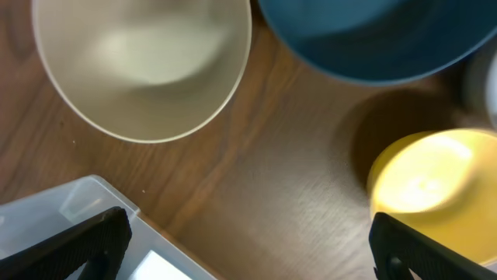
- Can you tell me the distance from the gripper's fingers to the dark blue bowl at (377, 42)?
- 200 mm.
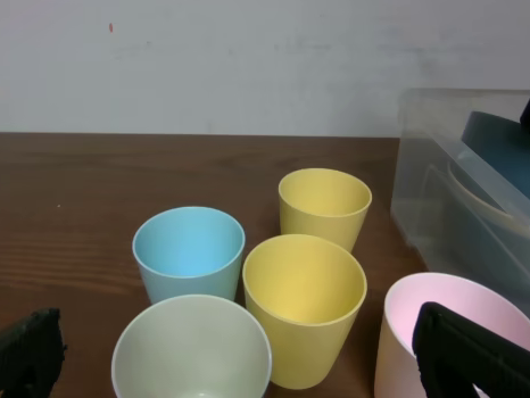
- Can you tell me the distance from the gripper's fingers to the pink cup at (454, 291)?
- 190 mm.
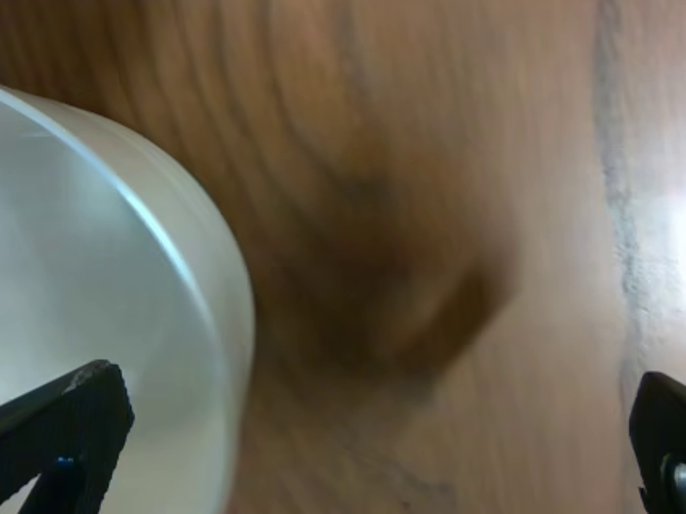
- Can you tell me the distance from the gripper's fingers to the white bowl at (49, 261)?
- 95 mm.
